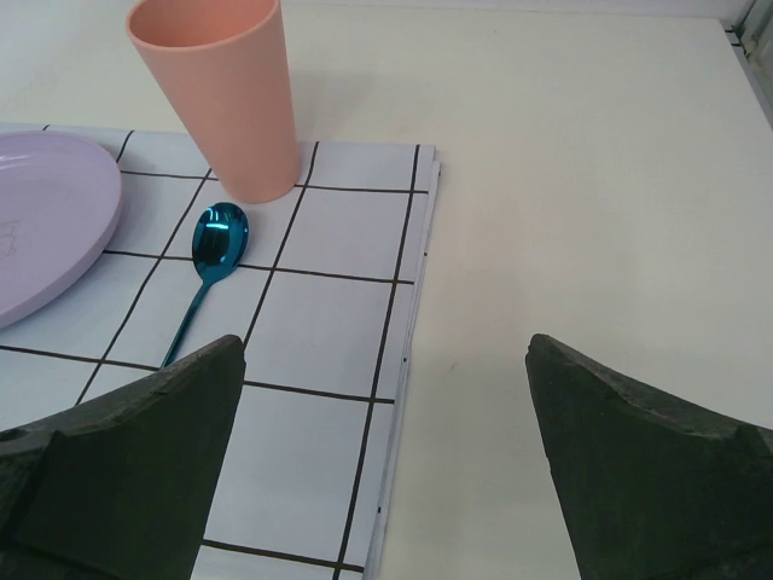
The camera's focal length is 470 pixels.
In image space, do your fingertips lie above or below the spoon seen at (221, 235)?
In the photo, the fingertips are below the spoon seen at (221, 235).

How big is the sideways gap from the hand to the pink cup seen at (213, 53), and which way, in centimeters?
9.1 centimeters to the left to line up with the pink cup seen at (213, 53).

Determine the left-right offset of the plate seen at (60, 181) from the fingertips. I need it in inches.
Roughly 10.2 inches to the left for the plate seen at (60, 181).

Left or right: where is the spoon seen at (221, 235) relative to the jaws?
Easy: left.

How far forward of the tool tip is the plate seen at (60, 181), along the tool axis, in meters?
0.220 meters more.

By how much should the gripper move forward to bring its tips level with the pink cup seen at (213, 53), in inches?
6.8 inches.

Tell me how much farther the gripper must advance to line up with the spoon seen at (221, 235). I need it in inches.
That'd be 5.6 inches.

